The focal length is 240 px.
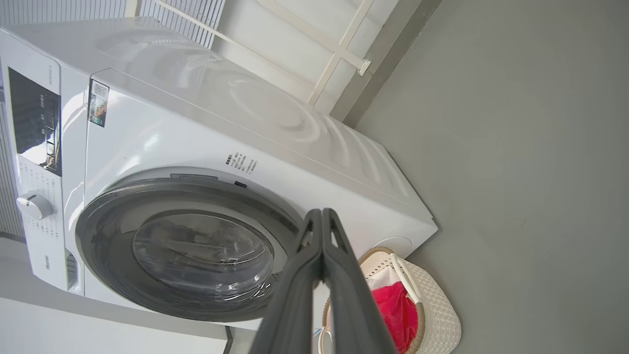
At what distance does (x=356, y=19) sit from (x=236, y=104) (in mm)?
965

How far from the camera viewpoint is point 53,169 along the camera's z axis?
1.343 ft

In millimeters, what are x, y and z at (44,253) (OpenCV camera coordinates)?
(-605, 128, 517)

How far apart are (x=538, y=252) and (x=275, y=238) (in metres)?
0.482

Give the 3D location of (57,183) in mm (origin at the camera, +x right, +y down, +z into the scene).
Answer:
(-468, -25, 425)

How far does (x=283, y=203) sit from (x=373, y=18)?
1.260 meters

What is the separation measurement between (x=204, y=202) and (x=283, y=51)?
3.683 ft

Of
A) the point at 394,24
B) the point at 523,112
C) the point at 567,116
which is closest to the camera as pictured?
the point at 567,116

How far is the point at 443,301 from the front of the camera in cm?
46.6

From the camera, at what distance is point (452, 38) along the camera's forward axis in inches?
32.11

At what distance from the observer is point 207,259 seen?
633mm

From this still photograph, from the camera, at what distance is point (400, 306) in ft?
1.727

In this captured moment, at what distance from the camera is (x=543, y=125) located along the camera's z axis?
466mm

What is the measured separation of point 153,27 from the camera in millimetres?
650

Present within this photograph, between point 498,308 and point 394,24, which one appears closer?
point 498,308

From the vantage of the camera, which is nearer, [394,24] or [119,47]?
[119,47]

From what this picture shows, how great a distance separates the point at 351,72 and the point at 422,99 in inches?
23.86

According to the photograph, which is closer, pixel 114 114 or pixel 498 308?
pixel 114 114

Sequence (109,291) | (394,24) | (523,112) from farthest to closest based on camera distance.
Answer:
(394,24) → (109,291) → (523,112)

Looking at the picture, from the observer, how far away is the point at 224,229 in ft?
1.798

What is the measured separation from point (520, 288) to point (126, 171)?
0.725 meters

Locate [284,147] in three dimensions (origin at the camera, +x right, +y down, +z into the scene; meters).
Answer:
(-0.057, -0.098, 0.480)

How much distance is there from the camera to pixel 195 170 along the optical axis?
42.3 centimetres
